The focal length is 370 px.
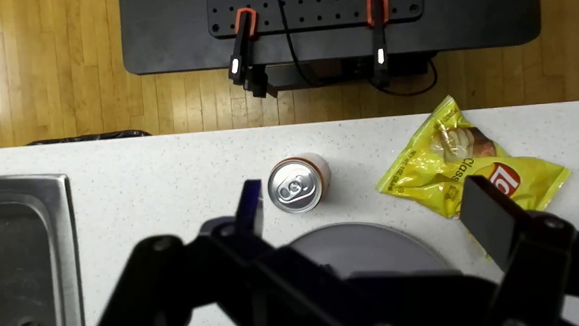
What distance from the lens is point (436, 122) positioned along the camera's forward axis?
1.400ft

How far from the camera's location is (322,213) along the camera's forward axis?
1.512 feet

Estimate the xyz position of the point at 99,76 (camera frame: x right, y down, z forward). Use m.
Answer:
(-0.736, -0.334, 1.443)

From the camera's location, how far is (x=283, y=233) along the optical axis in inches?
18.45

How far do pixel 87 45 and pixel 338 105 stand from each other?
99.3 cm

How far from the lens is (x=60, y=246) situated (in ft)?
1.69

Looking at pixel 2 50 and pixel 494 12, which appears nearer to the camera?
pixel 494 12

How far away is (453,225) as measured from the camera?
0.44m

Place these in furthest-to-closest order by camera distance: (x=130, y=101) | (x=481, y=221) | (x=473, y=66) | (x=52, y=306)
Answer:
(x=130, y=101) > (x=473, y=66) > (x=52, y=306) > (x=481, y=221)

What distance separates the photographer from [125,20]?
1.812 ft

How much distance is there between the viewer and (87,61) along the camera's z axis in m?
1.44

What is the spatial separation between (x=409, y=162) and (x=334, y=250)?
0.14 m

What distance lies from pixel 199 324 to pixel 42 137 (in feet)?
4.47

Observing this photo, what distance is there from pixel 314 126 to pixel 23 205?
0.42 metres

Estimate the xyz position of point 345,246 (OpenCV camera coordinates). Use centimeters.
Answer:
(6.8, 10.0, 45.2)

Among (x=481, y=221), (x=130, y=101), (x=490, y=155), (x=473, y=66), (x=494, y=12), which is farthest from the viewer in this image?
(x=130, y=101)

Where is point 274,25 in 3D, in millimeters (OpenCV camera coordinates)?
(-20, -189, 511)

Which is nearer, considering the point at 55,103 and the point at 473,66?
the point at 473,66

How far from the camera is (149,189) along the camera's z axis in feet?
1.62

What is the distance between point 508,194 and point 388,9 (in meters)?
0.27

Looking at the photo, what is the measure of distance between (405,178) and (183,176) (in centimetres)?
27.8

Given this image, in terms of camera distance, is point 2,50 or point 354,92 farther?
point 2,50

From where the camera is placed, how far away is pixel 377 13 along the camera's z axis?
19.10 inches
